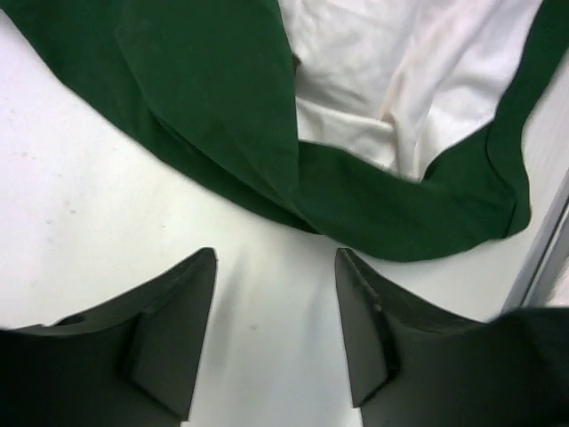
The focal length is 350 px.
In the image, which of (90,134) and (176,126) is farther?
(90,134)

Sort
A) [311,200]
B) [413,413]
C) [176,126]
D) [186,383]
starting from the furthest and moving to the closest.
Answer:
1. [176,126]
2. [311,200]
3. [186,383]
4. [413,413]

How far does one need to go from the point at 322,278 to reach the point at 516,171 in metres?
0.133

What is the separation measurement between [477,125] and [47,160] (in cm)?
27.0

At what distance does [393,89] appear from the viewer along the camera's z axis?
0.180m

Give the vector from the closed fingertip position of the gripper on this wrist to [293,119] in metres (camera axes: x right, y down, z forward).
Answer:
(0.009, -0.063, 0.014)

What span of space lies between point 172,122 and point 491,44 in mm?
178

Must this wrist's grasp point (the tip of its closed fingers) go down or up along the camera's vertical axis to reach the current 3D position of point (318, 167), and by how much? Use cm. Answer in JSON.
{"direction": "up", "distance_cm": 4.1}

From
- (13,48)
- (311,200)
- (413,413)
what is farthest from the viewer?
(13,48)

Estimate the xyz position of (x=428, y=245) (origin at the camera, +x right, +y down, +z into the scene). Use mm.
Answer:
(67, 13, 165)

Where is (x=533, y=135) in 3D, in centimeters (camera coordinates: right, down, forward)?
(15.5, -5.2, 21.5)

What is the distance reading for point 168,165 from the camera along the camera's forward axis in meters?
0.221

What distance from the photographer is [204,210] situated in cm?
22.5

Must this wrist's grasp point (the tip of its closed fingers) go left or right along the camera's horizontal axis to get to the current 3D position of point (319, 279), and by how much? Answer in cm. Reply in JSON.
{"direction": "right", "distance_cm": 2.7}

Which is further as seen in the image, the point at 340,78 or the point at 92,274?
the point at 92,274

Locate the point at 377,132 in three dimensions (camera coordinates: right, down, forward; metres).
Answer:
(0.050, -0.047, 0.192)

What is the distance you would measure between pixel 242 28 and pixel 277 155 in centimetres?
6.8

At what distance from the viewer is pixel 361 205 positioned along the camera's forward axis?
0.533 feet

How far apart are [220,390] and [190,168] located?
5.88 inches

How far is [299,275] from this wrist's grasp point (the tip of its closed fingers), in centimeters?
8.0

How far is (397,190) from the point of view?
0.165m

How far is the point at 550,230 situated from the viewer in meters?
0.219

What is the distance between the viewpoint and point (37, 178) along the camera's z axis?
8.97 inches

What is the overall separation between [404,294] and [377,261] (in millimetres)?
135

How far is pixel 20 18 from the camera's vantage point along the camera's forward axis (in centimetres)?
20.2

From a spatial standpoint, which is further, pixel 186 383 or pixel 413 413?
pixel 186 383

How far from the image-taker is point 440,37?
0.553 ft
